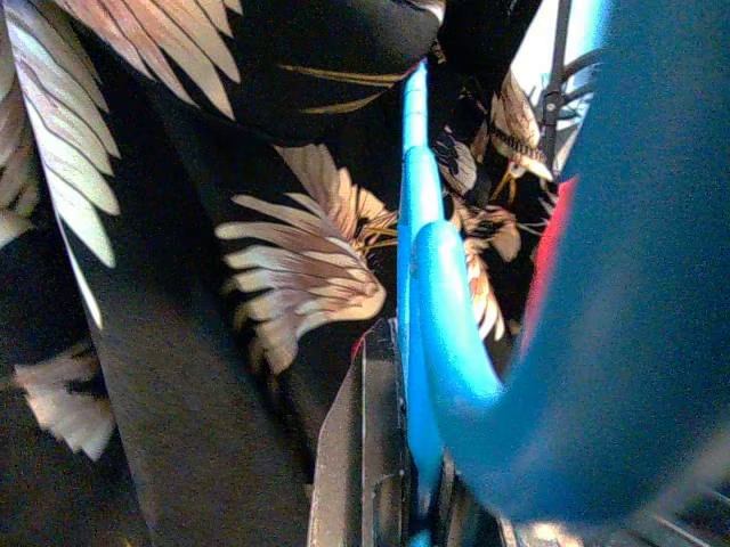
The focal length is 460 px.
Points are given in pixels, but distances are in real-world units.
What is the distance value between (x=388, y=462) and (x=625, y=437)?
0.103 feet

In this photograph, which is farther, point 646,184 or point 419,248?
point 419,248

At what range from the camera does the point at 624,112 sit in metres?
0.05

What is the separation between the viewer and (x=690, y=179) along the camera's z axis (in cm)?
4.9

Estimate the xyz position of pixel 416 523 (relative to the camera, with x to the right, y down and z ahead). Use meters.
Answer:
(0.008, 0.041, 0.068)

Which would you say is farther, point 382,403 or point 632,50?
point 382,403

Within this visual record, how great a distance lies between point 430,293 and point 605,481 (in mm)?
31

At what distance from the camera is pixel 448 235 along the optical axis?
0.07 meters

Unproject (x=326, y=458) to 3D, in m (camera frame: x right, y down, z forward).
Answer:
(-0.005, 0.029, 0.066)

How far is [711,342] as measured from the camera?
0.173 ft

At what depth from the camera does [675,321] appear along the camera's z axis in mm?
52

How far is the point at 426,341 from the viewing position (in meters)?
0.06

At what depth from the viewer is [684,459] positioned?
0.167ft

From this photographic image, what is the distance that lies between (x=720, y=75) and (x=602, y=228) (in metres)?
0.02

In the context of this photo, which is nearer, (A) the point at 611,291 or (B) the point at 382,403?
(A) the point at 611,291

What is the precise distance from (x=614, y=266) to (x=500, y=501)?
3.4 centimetres

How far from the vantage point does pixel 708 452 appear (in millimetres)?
50
